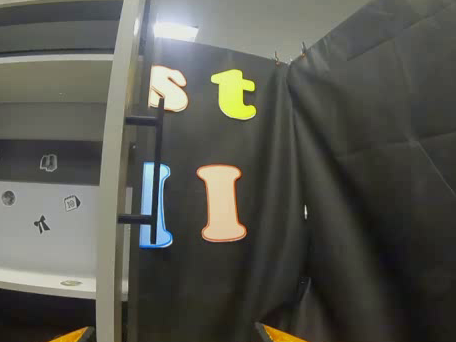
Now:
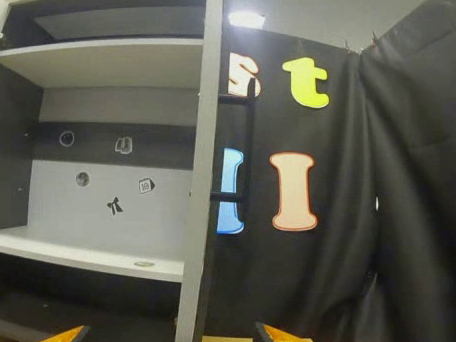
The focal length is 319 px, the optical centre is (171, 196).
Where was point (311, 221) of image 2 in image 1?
[240, 231]
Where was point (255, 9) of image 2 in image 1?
[188, 21]
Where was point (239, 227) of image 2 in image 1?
[168, 241]
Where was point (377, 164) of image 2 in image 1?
[305, 173]
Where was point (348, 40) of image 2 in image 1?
[277, 51]
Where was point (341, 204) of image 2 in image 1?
[270, 213]
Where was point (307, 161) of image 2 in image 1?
[234, 172]
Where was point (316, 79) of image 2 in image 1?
[244, 91]
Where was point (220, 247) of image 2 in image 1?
[148, 261]
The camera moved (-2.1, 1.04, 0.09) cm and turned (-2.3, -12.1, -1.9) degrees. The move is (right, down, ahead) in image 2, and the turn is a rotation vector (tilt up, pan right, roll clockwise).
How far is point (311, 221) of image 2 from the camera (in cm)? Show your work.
Same point in image 1: (240, 231)
Lens distortion: too large to triangulate
Depth by eye ≈ 103.7 cm
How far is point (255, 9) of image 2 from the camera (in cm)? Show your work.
Same point in image 1: (188, 21)
Lens distortion: too large to triangulate
Depth by eye ≈ 124.1 cm
